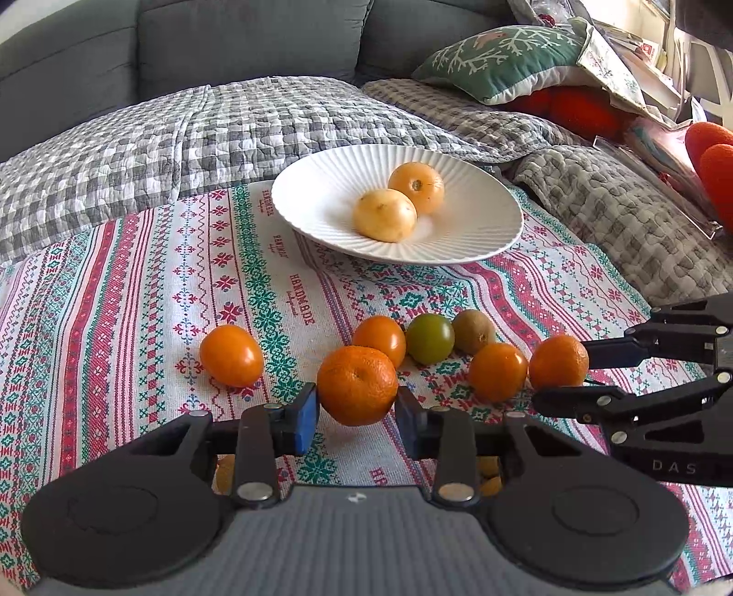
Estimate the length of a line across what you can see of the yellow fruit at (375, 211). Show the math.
Actual size ≈ 5.1 cm
Edges: (353, 206), (416, 222)
Size in the image = √((416 − 353)² + (222 − 206)²) = 65 px
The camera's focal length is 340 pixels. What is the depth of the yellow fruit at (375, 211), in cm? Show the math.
Depth = focal length × actual size ÷ size in the image = 340 × 5.1 ÷ 65 = 26.7 cm
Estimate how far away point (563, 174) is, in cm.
34.2
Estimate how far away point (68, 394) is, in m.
0.16
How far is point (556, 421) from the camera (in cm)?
17.0
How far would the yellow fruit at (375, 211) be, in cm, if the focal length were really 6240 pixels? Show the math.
Depth = focal length × actual size ÷ size in the image = 6240 × 5.1 ÷ 65 = 489.6 cm
